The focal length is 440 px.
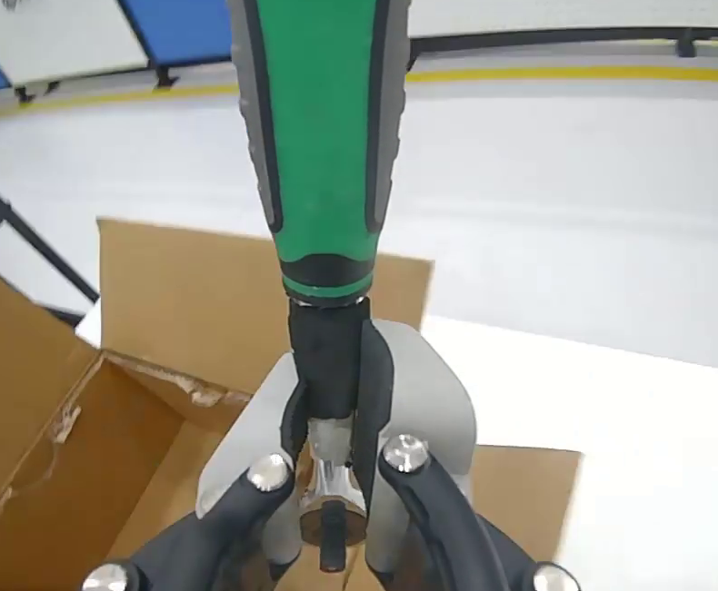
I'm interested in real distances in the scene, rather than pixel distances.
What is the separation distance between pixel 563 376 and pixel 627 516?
14.0 centimetres

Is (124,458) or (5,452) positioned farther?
(124,458)

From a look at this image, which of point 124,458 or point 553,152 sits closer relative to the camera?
point 124,458

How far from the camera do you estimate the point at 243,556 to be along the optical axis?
7.2 cm

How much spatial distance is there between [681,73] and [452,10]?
3.116ft

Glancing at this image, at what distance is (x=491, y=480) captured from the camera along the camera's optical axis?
214mm

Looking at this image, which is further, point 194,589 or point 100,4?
point 100,4

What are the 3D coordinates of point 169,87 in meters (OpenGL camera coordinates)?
(-1.137, 1.201, -2.652)

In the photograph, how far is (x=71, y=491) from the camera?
15.16 inches

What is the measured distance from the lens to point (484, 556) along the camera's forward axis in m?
0.065

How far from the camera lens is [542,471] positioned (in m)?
0.203

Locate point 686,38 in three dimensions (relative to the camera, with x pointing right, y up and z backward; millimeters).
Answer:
(1245, 975, -1695)

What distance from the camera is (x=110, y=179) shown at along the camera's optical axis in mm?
2145

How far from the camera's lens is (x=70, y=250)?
187.0 cm

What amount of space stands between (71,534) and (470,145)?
1.723 m

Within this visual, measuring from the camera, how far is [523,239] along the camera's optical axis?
1413mm

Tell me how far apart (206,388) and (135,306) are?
9.9cm
